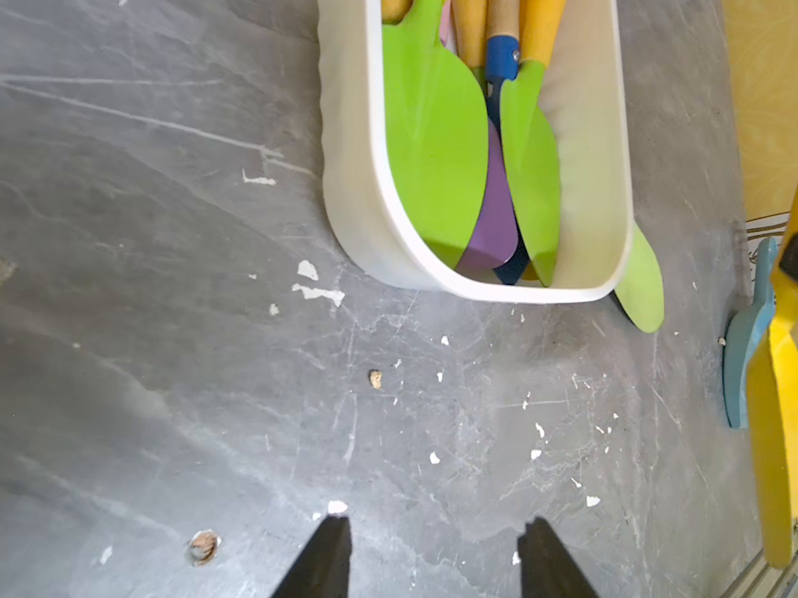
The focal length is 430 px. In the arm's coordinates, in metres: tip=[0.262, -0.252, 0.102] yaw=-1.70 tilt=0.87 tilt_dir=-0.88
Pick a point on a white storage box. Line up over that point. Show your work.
White storage box: at (581, 95)
Where the gripper would land: (271, 461)
Offset right in the image ≈ 0.157 m
Offset up in the image ≈ 0.179 m
Image right, in the arm's axes = (cos(yaw), sin(yaw)) = (cos(-1.70), sin(-1.70)) = (-0.129, -0.992)
Image up, in the arm's axes = (-sin(yaw), cos(yaw)) = (0.992, -0.129)
Move = offset right * image right + offset up * image up = 0.157 * (-0.129, -0.992) + 0.179 * (0.992, -0.129) = (0.157, -0.179) m
Goal = tip + move = (0.262, -0.252) + (0.157, -0.179) = (0.419, -0.431) m
Length of the move = sqrt(0.157^2 + (-0.179)^2) = 0.238 m
Already lined up (within 0.02 m)? 0.238 >= 0.02, so no
